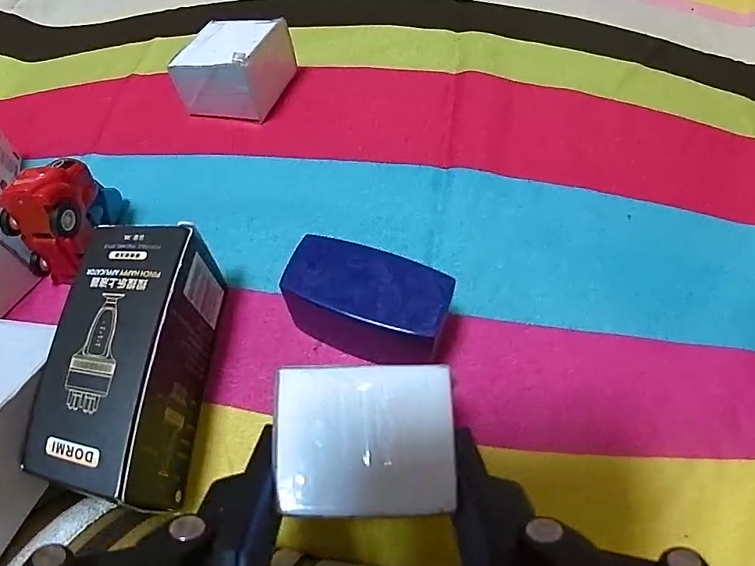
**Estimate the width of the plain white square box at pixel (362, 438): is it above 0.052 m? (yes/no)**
No.

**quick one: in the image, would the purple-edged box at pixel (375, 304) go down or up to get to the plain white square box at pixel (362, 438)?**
down

